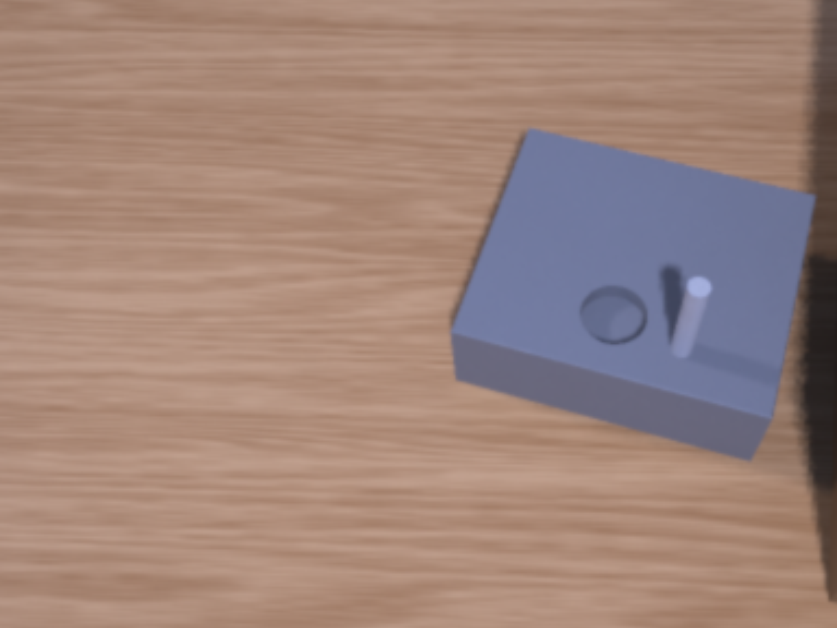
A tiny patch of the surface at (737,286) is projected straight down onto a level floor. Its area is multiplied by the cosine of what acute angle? 0 degrees
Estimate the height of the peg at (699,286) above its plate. 0.033 meters
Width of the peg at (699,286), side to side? 0.006 meters
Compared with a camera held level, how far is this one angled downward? 59 degrees
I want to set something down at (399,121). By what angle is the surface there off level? 0 degrees
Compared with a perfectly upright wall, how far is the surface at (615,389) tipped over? 0 degrees
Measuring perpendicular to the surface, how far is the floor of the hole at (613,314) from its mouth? 0.006 meters
